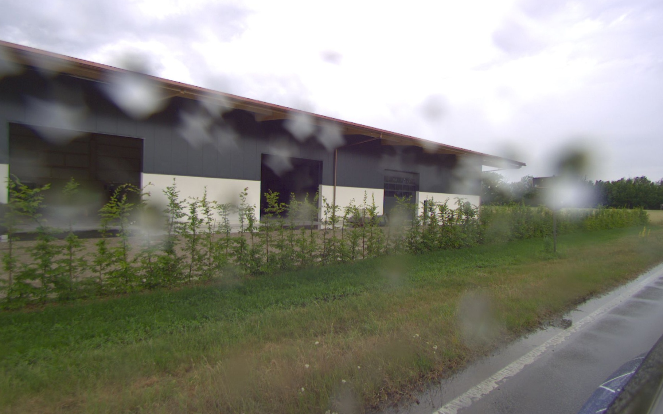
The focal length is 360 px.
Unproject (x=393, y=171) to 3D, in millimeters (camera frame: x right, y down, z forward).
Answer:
(6340, -3477, 37280)

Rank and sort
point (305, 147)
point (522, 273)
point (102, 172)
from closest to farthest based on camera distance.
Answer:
point (522, 273) < point (305, 147) < point (102, 172)

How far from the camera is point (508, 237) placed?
1618 cm

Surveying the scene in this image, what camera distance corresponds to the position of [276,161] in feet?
173

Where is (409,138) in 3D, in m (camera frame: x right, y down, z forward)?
(6.40, -5.40, 30.02)

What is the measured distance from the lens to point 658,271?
8813 millimetres

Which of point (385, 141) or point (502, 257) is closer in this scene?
point (502, 257)

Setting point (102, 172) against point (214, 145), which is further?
point (102, 172)

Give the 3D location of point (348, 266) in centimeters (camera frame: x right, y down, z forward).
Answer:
(43, 140, 886)

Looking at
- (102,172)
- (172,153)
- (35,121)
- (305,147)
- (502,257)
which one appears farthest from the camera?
(102,172)

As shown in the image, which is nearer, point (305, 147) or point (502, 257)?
point (502, 257)

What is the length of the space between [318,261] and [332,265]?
37 centimetres

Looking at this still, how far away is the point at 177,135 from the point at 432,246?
17.4 m

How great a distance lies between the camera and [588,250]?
1406 cm

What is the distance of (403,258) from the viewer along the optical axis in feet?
34.7

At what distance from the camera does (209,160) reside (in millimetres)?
23704

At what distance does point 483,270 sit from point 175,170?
62.1ft

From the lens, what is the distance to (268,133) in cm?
2670

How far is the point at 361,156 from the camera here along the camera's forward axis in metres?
33.4

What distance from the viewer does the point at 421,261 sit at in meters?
10.6

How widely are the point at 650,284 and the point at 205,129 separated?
22676mm

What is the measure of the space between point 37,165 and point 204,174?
23.2 m

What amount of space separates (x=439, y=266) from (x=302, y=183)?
46.6m
